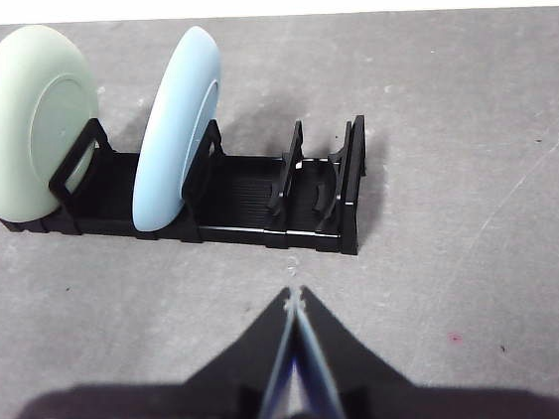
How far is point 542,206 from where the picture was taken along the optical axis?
439mm

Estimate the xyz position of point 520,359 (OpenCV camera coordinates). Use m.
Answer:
(0.193, 0.121, 0.353)

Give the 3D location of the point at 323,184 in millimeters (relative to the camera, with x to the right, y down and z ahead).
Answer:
(48, -28, 492)

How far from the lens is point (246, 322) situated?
413 millimetres

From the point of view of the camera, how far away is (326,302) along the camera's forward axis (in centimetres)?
41.3

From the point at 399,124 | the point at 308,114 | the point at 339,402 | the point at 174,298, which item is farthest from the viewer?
the point at 308,114

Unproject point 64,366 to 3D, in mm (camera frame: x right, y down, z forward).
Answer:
(-194, 142, 413)

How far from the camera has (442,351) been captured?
14.45 inches

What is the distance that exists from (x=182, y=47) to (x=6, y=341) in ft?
1.06

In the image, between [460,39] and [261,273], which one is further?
[460,39]

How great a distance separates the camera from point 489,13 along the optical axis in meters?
0.66

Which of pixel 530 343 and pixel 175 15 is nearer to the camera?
pixel 530 343

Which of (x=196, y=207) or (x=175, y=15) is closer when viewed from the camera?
(x=196, y=207)

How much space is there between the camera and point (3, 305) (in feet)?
1.53

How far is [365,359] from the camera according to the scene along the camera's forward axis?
3.45 inches

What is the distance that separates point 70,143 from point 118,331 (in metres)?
0.21

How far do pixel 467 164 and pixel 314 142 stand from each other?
17.9cm

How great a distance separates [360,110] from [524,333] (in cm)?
32.5

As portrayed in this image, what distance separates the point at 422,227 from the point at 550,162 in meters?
0.16

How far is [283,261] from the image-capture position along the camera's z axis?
0.45 meters

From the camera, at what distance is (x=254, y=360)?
86 mm

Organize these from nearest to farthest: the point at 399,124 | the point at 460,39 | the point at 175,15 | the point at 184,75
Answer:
the point at 184,75, the point at 399,124, the point at 460,39, the point at 175,15

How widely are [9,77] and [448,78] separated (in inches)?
19.40
